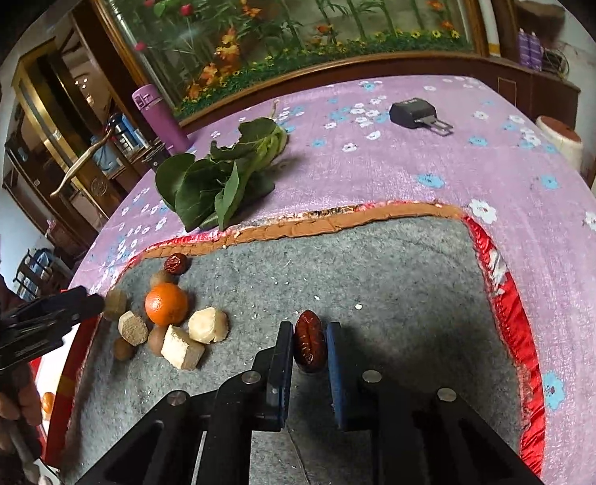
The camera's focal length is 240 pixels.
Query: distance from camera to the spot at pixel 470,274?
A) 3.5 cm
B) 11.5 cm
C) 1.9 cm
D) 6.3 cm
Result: B) 11.5 cm
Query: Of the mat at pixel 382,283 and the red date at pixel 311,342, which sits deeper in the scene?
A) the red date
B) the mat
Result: B) the mat
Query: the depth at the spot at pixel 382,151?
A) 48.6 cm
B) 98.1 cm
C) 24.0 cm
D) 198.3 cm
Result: C) 24.0 cm
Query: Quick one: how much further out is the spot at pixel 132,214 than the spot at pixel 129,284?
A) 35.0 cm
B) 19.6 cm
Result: B) 19.6 cm
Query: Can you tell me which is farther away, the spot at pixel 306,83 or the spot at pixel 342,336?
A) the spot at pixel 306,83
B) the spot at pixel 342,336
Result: A) the spot at pixel 306,83
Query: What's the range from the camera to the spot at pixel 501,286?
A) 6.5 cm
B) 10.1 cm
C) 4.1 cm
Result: B) 10.1 cm
